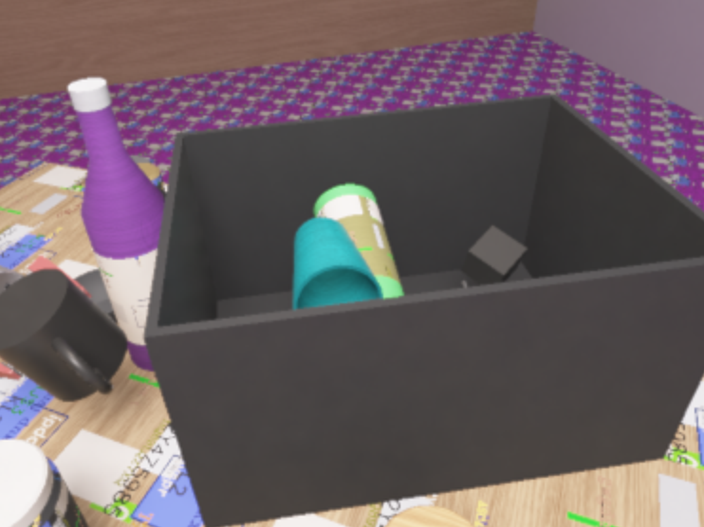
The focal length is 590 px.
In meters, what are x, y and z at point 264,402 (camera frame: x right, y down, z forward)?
(-0.060, 0.095, 0.402)

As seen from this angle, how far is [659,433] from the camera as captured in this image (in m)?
0.505

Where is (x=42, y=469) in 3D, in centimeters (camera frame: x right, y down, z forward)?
(-19.9, 13.3, 37.1)

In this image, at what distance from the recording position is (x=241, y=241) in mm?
667

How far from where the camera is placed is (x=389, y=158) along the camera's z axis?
63.8 cm

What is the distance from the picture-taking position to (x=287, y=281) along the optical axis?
713mm

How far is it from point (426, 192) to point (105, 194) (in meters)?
0.344

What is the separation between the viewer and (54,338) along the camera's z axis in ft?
1.344

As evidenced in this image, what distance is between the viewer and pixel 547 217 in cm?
67.3

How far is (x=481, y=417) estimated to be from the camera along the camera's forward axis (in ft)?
1.484

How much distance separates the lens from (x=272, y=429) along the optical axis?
41.9 cm

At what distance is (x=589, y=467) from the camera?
0.519 meters

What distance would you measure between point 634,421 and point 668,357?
0.240 ft

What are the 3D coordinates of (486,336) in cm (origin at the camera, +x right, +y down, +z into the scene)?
(9.0, 4.9, 40.0)
